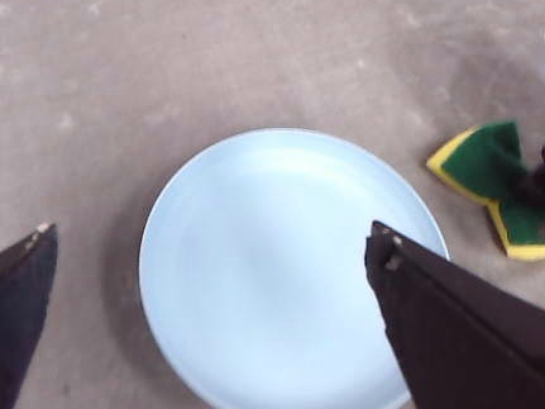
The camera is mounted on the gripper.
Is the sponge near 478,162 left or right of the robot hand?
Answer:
right
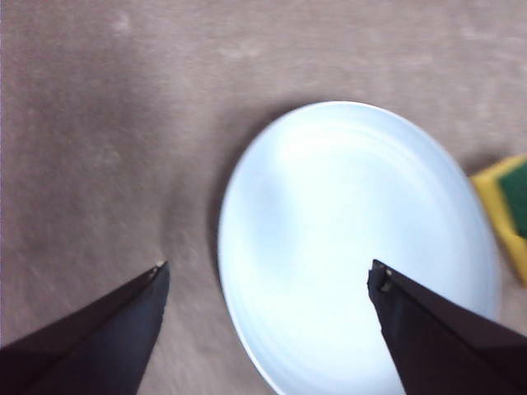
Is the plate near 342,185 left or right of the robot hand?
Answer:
right
